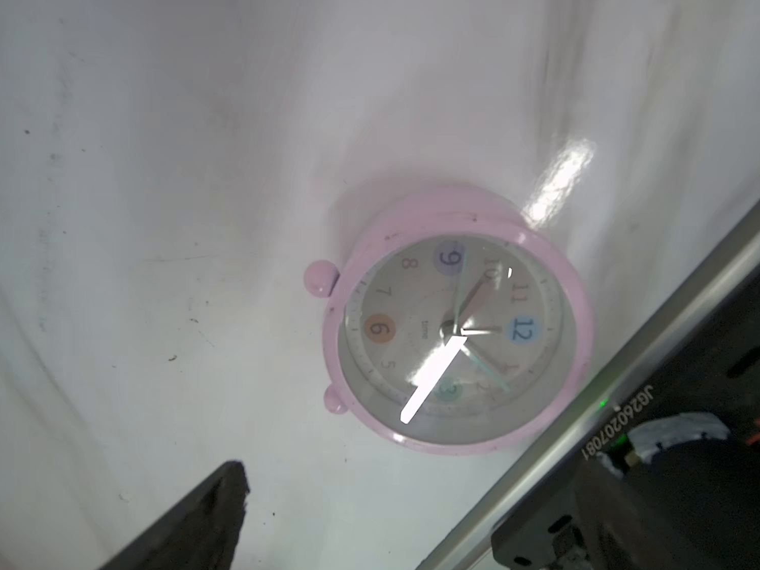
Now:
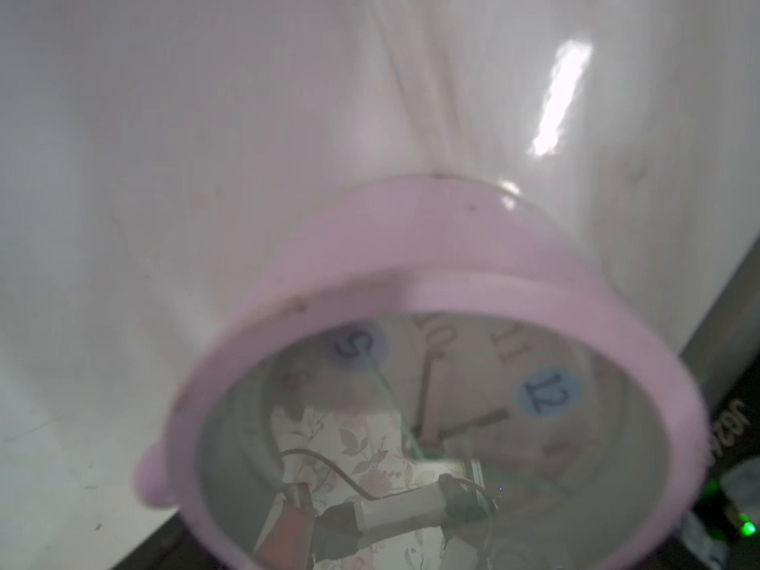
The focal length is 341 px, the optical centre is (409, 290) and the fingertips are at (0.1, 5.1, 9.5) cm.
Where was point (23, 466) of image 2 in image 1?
[150, 284]
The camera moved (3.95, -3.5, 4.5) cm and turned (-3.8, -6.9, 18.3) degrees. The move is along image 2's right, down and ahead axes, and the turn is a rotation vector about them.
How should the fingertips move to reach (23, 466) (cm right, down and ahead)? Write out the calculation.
Same point in image 1: (150, 284)
Lens distortion: small
With the camera's turn undone = (150, 284) rotated by (3.8, 6.9, -18.3) degrees = (217, 332)
Shift in x = 217 - 23 = 194 px
Pixels from centre = 217 - 409 = -192 px
Depth = (focal length * move right - pixels from centre * move ahead) / shift = (341 * 3.95 - (-192) * 4.5) / 194 = (1346.95 - (-864)) / 194 = 2210.95 / 194 = 11.4 cm
Right of the camera ~ -12.9 cm
Down from the camera ~ 5.5 cm
Offset = (right, down, depth) - fingertips = (-12.9, 5.5, 11.4) - (0.1, 5.1, 9.5) = (-13.0, 0.4, 1.9) cm
Would the fingertips close on that exact spot? no
